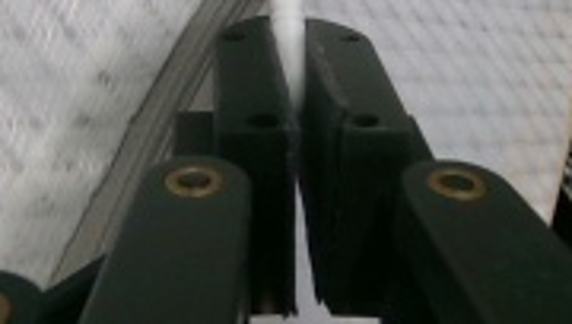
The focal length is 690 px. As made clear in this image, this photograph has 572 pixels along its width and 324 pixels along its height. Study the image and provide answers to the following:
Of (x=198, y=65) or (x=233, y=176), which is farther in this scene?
(x=198, y=65)

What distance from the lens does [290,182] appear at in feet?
0.290

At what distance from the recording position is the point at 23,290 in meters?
0.064

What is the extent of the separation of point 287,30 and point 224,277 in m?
0.060

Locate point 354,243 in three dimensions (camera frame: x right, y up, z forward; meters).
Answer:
(0.008, -0.010, 0.087)

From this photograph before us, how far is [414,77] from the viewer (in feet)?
0.575

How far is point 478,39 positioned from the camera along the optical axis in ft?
0.620

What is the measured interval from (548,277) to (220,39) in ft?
0.211

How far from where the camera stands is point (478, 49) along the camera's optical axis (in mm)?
188

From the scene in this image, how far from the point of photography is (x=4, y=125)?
0.132 meters

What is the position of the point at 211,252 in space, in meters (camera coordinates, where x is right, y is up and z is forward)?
(-0.007, -0.009, 0.067)

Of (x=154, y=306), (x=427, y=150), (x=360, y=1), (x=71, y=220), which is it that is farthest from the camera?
(x=360, y=1)

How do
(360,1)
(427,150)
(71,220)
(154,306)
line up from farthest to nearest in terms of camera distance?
(360,1)
(71,220)
(427,150)
(154,306)

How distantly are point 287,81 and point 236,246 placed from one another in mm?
45

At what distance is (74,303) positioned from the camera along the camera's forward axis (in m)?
0.070

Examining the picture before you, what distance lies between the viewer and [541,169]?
19.4 cm

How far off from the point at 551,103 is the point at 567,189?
0.281 feet

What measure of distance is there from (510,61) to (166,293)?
0.510ft

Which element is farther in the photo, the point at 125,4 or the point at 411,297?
the point at 125,4

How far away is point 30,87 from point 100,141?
1.8 cm

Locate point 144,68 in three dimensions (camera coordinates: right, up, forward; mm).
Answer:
(-30, 20, 142)

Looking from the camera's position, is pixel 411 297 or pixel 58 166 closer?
pixel 411 297

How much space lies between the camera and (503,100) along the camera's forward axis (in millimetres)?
189
